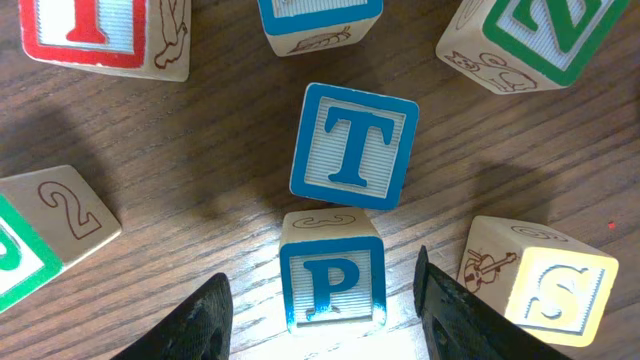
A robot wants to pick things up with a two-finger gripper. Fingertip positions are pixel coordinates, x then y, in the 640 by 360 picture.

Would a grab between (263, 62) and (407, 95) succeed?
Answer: No

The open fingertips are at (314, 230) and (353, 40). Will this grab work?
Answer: No

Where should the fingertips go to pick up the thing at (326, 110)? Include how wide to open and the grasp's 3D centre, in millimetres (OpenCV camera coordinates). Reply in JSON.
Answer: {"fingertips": [[263, 127], [421, 156]], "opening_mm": 53, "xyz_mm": [9, -12, 107]}

